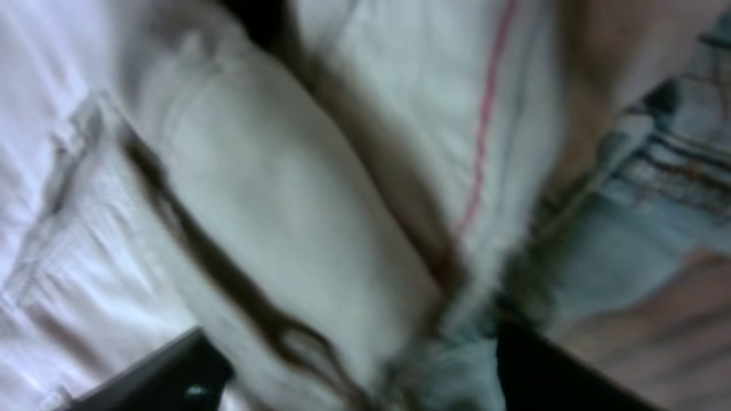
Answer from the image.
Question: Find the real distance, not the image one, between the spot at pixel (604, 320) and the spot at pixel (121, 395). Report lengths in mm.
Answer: roughly 130 millimetres

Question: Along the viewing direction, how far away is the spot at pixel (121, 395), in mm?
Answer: roughly 58 millimetres

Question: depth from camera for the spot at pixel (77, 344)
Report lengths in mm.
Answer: roughly 167 millimetres

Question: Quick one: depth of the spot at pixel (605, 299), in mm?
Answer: roughly 113 millimetres

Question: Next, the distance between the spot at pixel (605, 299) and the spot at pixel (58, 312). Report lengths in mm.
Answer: roughly 221 millimetres

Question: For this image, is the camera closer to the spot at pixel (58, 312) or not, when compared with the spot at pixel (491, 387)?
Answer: nope

